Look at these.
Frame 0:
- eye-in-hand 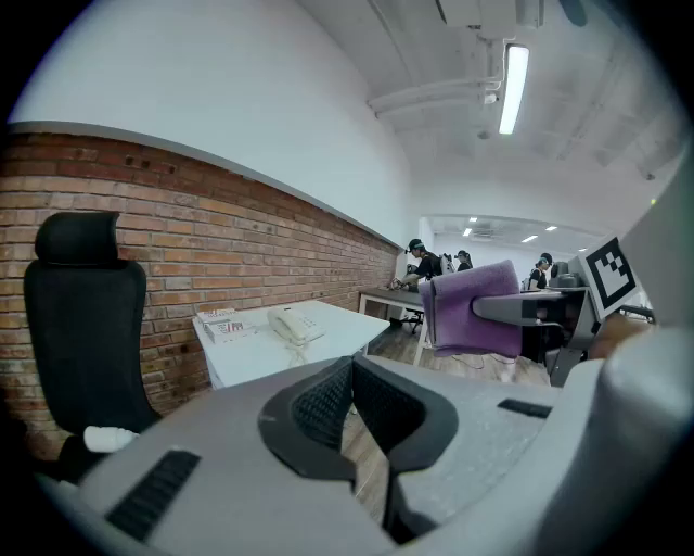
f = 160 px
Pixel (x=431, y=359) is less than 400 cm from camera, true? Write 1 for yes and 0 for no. 1
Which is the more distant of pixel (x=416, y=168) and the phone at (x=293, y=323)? Pixel (x=416, y=168)
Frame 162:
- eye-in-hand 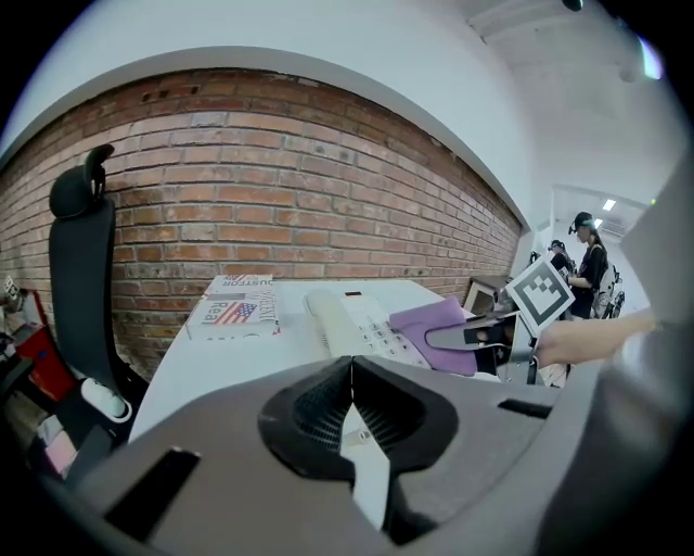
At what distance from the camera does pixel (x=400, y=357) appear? 23.5 cm
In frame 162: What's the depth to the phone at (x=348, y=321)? 23.4 cm
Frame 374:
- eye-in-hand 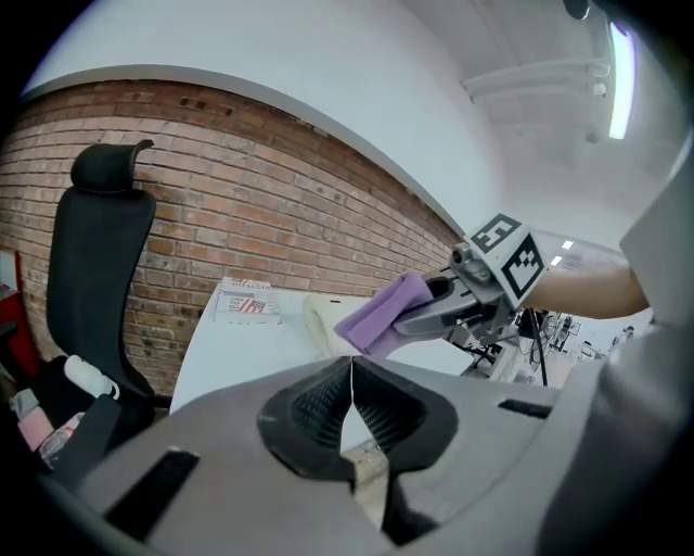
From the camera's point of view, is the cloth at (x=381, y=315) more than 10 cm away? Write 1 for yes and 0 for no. 1
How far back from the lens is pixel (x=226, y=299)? 36.3 cm
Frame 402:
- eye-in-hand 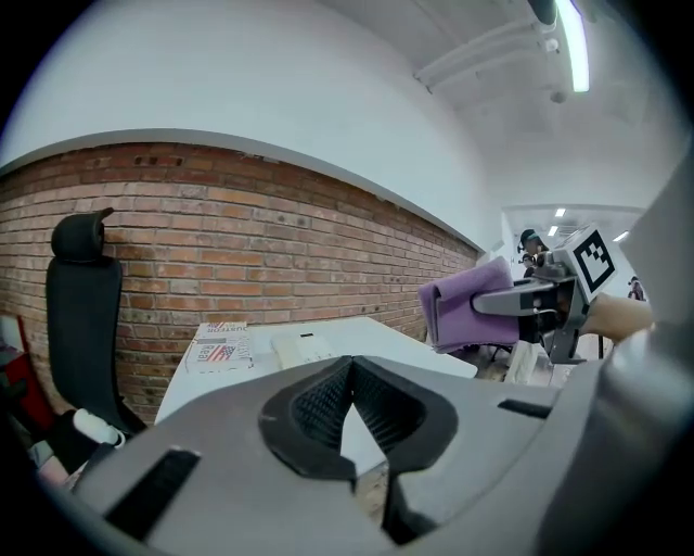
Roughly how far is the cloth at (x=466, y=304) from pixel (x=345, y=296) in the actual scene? 68.0 cm
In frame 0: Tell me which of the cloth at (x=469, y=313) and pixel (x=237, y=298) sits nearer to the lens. The cloth at (x=469, y=313)
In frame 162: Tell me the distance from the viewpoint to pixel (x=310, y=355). 25.9 cm
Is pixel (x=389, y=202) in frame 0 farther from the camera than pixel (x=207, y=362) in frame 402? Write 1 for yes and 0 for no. 1
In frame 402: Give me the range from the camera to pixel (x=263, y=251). 60.8 cm
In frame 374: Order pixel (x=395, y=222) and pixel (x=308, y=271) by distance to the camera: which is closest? Pixel (x=308, y=271)
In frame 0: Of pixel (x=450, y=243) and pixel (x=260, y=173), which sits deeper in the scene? Pixel (x=450, y=243)
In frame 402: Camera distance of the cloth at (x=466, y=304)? 18.9 cm
